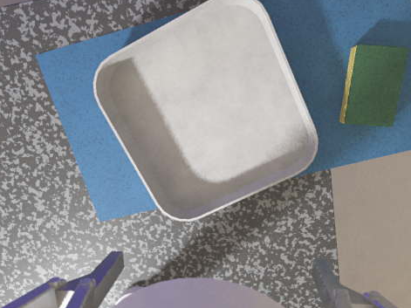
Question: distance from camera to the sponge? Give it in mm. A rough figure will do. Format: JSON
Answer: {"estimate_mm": 435}

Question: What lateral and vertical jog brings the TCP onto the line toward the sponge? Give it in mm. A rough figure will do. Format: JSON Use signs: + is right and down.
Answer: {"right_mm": 206, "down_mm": -97}

